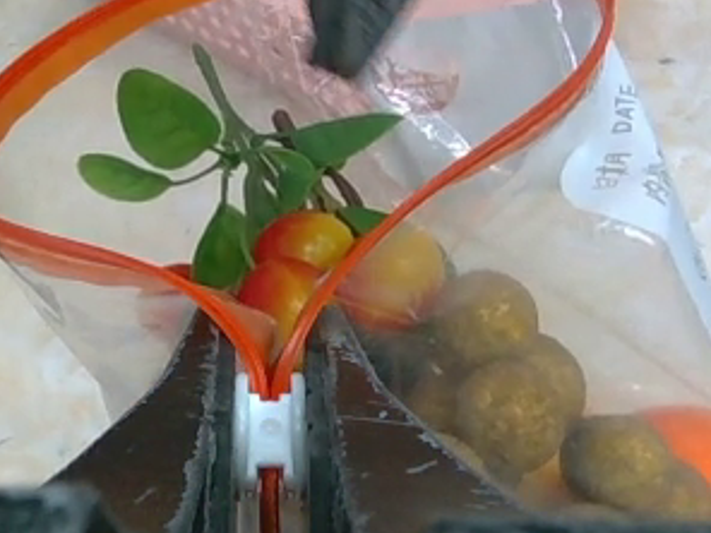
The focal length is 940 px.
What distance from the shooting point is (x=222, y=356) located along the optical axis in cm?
12.3

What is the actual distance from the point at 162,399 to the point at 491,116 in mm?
156

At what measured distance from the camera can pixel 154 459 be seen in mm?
88

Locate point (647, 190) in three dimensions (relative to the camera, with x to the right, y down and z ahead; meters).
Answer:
(0.059, -0.016, 0.197)

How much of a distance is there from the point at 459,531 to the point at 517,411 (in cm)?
13.6

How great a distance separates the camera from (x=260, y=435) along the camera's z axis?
11.4cm

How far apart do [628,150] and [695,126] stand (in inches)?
10.61

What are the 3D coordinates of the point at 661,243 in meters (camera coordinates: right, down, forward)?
(0.061, -0.005, 0.195)

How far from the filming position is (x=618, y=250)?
0.641 ft

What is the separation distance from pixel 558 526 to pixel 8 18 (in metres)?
0.612

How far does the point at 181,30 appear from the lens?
10.12 inches

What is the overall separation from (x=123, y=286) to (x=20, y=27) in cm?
48.1

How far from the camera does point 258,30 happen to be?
265 mm

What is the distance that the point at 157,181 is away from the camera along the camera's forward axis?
0.769 ft

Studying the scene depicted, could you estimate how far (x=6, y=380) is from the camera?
0.435 meters

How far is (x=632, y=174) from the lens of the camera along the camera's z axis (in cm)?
19.8

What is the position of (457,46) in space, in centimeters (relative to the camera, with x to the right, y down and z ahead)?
(2.6, -5.8, 24.6)
